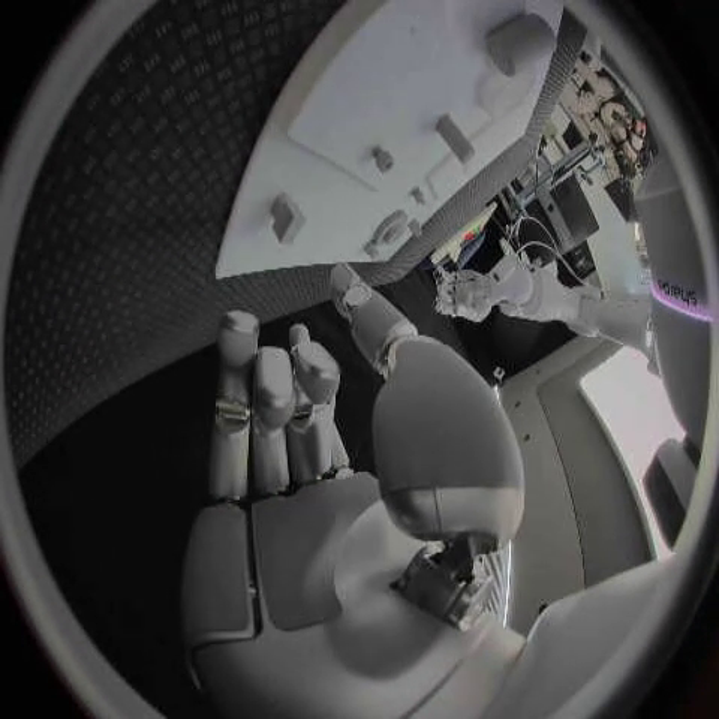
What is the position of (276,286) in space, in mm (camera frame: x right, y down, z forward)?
(-99, -75, 240)

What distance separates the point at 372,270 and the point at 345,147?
366mm

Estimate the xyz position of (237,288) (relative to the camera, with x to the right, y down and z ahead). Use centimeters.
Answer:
(-12.2, -6.0, 18.5)

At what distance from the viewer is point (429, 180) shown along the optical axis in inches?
8.49

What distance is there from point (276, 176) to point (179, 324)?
0.485 ft

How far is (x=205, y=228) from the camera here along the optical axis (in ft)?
0.35

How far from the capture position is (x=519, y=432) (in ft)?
6.04

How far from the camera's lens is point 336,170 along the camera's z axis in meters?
0.13

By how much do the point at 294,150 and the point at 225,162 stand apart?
0.04 metres

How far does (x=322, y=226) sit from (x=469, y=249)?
1946mm

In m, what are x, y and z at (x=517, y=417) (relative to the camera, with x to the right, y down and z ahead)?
(2.088, 0.590, 2.022)

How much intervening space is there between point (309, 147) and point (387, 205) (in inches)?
6.39

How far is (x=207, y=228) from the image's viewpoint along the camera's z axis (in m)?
0.11

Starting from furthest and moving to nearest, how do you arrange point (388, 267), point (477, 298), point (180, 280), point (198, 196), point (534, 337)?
1. point (534, 337)
2. point (388, 267)
3. point (477, 298)
4. point (180, 280)
5. point (198, 196)

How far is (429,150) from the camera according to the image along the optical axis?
0.16 meters

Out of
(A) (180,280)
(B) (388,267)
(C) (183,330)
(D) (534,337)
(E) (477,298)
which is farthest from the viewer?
(D) (534,337)

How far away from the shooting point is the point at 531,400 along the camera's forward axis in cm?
199.7

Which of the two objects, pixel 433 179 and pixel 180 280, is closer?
pixel 180 280

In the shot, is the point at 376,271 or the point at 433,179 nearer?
the point at 433,179

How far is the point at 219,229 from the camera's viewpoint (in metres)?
0.12

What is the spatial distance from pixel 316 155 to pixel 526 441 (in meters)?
2.61

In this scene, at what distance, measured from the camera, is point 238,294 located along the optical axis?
194mm
